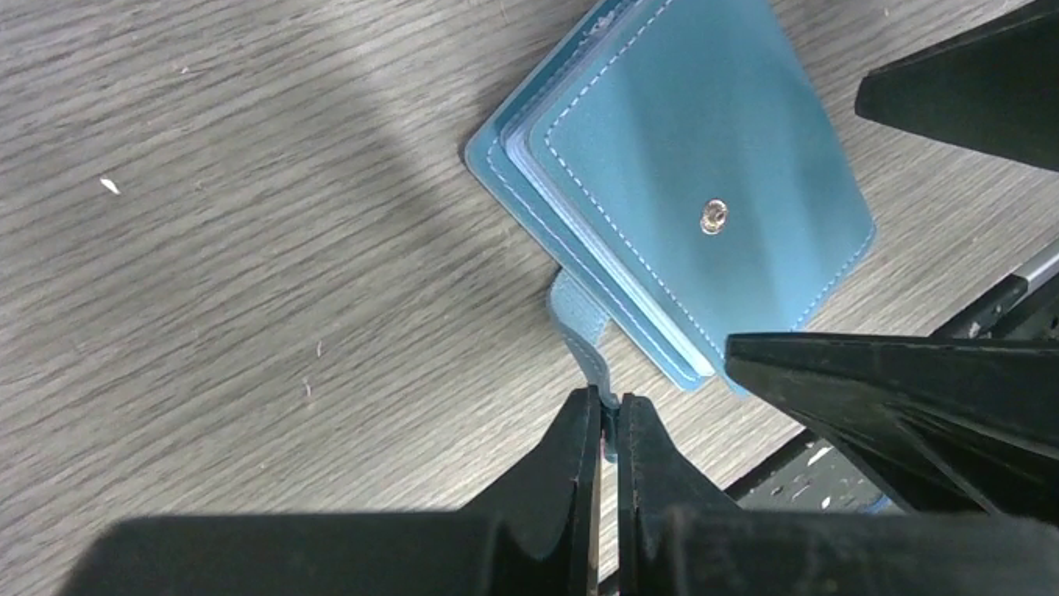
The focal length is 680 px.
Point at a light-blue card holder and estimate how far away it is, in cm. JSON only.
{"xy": [657, 155], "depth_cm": 15.6}
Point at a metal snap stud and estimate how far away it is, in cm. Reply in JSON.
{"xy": [716, 209], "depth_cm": 17.0}
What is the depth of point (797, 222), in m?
0.185
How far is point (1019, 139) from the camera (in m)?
0.176
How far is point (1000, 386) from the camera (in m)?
0.103
